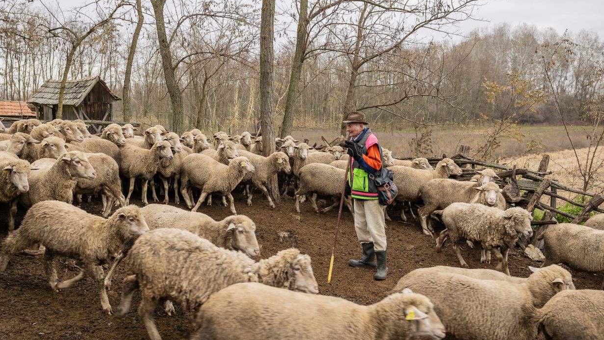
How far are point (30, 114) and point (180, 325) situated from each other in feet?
99.9

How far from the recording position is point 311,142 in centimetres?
2369

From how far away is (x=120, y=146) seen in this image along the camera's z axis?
9.80m

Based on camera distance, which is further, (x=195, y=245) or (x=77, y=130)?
(x=77, y=130)

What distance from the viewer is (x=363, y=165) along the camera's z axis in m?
6.46

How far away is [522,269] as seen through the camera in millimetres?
7791

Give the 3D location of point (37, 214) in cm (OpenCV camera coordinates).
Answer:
(-341, 58, 518)

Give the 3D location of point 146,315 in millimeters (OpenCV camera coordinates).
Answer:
(-1562, 1459, 4069)

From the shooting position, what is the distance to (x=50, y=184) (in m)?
6.50

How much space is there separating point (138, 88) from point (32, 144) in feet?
114

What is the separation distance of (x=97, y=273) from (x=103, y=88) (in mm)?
26754

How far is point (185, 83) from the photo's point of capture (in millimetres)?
35533

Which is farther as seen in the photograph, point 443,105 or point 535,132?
point 535,132

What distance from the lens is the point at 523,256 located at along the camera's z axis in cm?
859

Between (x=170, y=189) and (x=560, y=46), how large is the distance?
43.4 feet

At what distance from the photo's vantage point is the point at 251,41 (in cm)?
1433

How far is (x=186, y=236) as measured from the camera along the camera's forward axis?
14.1ft

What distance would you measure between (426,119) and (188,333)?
1547cm

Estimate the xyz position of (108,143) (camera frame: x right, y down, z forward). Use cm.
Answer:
(-461, -64, 960)

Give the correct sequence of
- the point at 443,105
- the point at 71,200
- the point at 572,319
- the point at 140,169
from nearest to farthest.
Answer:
the point at 572,319 → the point at 71,200 → the point at 140,169 → the point at 443,105

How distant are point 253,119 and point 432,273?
2388cm

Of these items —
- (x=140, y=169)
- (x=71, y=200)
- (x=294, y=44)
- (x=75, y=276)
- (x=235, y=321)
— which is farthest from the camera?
(x=294, y=44)

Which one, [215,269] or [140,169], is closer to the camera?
[215,269]
